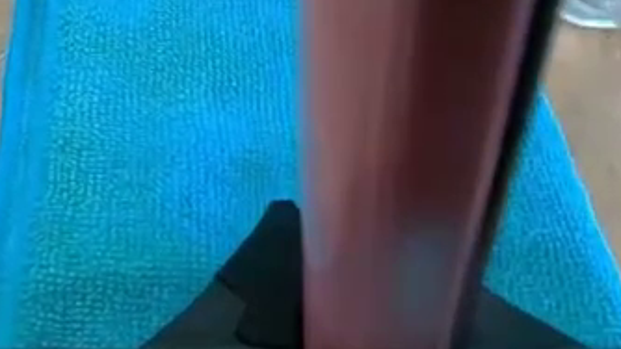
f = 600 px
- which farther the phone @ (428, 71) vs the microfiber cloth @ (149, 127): the microfiber cloth
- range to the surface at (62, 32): 16.1 centimetres
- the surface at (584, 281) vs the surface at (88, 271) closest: the surface at (88, 271)
